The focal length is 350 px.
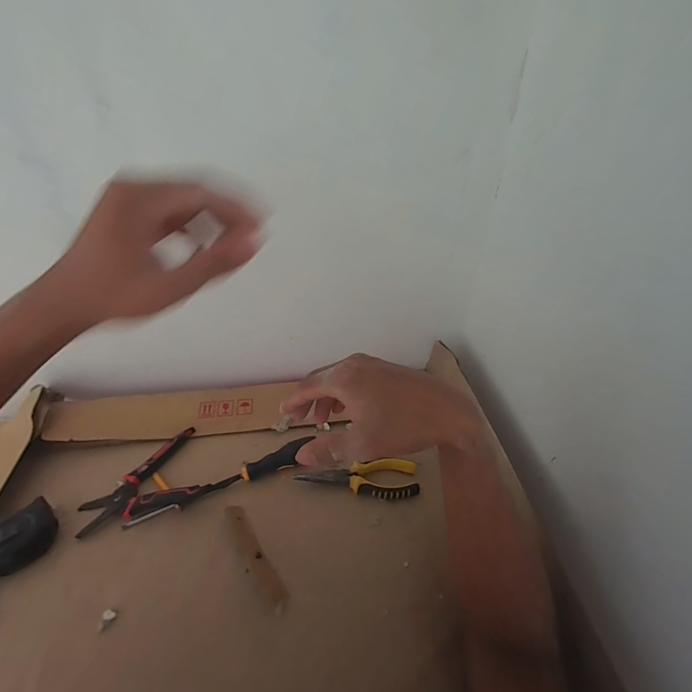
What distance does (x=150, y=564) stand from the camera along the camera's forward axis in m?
0.39

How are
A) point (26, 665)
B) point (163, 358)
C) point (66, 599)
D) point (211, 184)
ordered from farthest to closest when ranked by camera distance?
1. point (163, 358)
2. point (66, 599)
3. point (26, 665)
4. point (211, 184)

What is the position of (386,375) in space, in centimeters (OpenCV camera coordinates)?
(2.9, 2.1, 25.6)

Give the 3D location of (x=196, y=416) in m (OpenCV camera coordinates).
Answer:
(-0.236, 0.111, 0.558)

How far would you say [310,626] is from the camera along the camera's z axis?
351mm

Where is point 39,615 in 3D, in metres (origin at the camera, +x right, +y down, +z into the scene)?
(-0.311, 0.273, 0.360)

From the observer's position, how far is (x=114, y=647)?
340 mm

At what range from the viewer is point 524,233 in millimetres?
462

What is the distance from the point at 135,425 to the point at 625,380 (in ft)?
2.05

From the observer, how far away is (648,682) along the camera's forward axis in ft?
0.96

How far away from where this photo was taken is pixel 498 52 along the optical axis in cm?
38.4

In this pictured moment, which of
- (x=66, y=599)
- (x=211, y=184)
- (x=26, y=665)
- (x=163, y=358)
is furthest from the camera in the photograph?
(x=163, y=358)

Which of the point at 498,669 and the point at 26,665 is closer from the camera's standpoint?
the point at 498,669

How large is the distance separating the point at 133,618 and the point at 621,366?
52.9cm

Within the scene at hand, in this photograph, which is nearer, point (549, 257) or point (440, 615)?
point (440, 615)

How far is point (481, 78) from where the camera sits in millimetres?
404

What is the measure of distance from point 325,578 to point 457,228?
47.3 cm

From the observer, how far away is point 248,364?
0.61 m

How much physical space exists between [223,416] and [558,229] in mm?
529

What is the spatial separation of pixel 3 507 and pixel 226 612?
0.31 meters

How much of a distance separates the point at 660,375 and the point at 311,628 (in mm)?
386

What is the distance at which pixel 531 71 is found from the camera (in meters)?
0.38

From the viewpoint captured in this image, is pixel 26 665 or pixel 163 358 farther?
pixel 163 358
